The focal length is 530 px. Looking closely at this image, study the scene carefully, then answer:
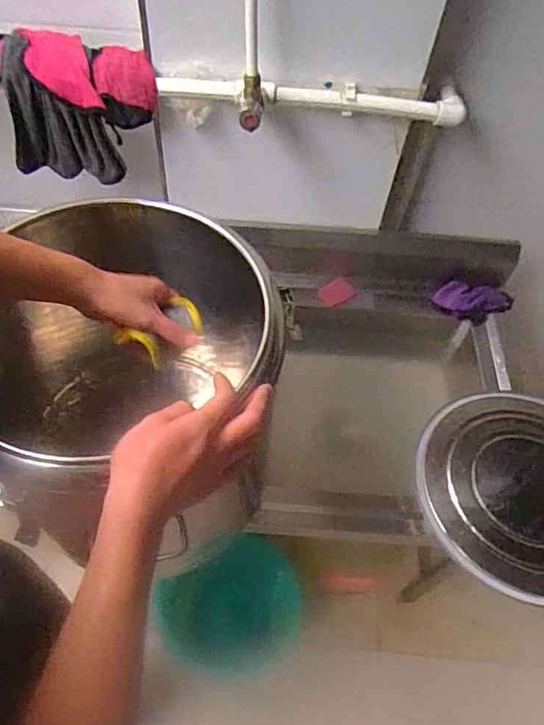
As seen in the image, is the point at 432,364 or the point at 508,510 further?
the point at 432,364

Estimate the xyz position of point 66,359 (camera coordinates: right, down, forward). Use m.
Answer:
(-0.348, -0.004, 0.888)

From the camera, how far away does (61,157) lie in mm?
894

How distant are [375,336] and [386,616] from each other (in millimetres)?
843

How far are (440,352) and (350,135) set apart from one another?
0.497m

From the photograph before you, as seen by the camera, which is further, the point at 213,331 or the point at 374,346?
the point at 374,346

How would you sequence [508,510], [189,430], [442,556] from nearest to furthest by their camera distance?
[189,430] < [508,510] < [442,556]

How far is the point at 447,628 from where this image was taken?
1474 mm

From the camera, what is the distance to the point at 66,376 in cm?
89.2

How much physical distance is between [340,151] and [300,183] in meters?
0.102

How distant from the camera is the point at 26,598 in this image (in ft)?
1.464

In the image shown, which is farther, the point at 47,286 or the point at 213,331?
the point at 213,331

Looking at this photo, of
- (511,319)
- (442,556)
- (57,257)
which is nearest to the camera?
(57,257)

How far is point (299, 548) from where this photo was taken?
4.326ft

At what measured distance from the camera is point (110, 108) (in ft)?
2.614

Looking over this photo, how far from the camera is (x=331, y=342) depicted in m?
1.192

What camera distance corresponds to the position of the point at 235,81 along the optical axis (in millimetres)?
795

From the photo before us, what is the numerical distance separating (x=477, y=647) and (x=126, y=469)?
140.9 centimetres

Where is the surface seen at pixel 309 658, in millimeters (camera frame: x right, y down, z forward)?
(105, 838, 1468)

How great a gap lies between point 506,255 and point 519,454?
0.425m

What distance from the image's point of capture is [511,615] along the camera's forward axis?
4.779ft

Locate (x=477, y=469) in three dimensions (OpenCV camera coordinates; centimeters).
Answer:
(34.0, 17.9, 89.0)

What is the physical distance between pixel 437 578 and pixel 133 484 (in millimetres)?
1101
